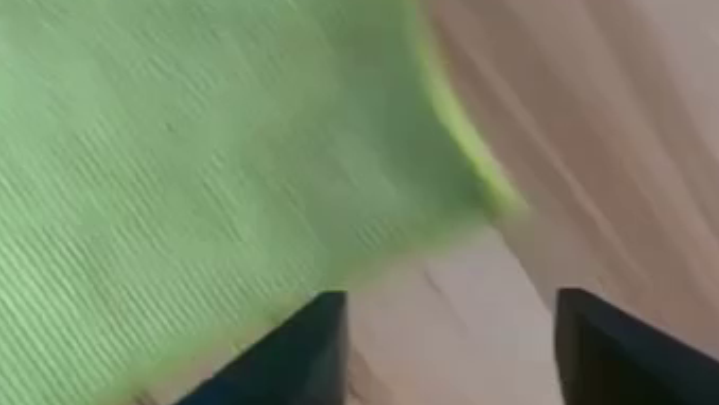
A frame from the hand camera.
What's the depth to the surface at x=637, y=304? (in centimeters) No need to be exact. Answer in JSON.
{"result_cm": 17}
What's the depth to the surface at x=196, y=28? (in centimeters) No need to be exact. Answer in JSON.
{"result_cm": 15}
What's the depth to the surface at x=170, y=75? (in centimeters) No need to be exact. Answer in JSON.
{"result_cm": 16}
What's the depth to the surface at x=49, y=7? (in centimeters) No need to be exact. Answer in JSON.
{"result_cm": 15}
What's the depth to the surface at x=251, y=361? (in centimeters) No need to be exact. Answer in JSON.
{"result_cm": 8}
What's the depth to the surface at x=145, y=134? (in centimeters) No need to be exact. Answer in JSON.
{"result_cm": 16}
